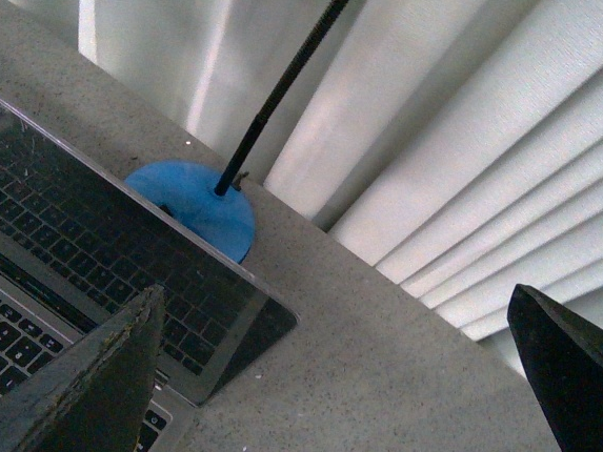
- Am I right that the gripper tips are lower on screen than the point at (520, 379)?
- No.
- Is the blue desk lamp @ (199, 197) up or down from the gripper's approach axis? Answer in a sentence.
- To aim directly at the blue desk lamp @ (199, 197), the end effector must shift, in its own frame, down.
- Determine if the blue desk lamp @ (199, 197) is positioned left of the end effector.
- yes
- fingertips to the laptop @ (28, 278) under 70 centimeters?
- yes
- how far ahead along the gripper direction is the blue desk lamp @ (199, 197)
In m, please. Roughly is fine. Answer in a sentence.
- The along-axis distance from the fingertips to the blue desk lamp @ (199, 197) works out to 0.29 meters.
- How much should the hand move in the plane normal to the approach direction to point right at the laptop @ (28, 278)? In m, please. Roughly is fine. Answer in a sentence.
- The sideways and vertical offset from the gripper's axis to the laptop @ (28, 278) is 0.22 meters to the left and 0.15 meters down.
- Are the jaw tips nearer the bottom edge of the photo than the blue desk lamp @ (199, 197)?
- Yes.
